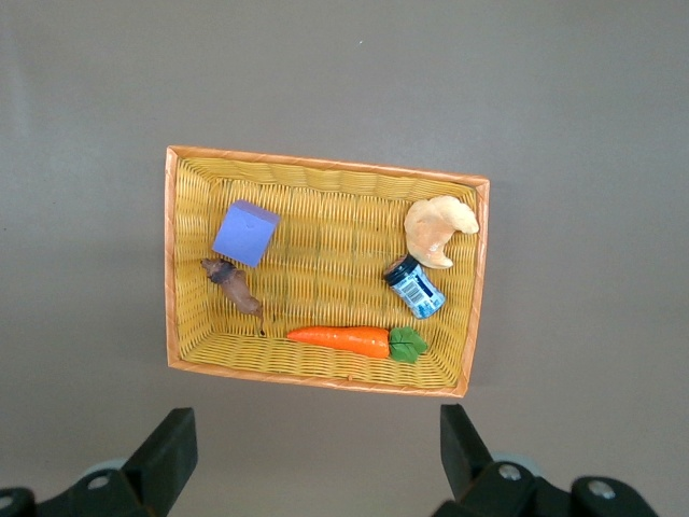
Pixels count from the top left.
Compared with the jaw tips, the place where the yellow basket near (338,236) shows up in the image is higher.
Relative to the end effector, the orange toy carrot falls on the right.
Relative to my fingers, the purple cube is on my left.
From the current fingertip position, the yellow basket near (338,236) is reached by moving 0 inches to the right, 2 inches up and 16 inches forward.
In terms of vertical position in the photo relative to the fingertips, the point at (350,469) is further down.
